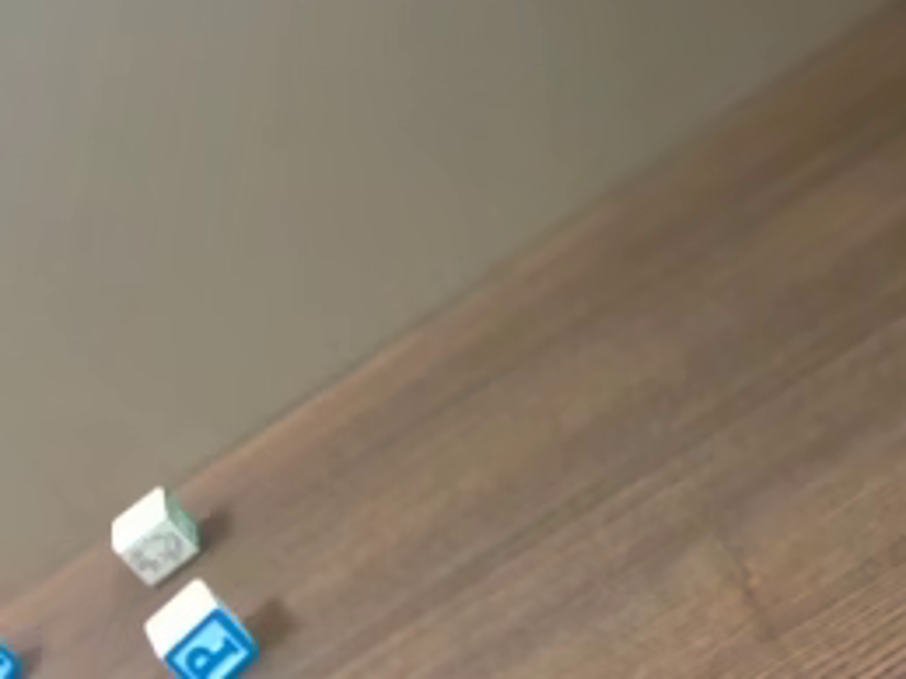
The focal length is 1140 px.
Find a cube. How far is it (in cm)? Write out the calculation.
Position in the image: (197, 638)
Edges: (168, 606), (235, 673)
Apparent size = √((235 - 168)² + (673 - 606)²) = 95 px
Physical size ≈ 3.8 cm
Depth = focal length · physical size / apparent size = 1140 · 3.8 / 95 = 45.6 cm
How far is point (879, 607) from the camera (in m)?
0.312
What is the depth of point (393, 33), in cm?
60.1
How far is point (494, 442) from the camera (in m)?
0.494
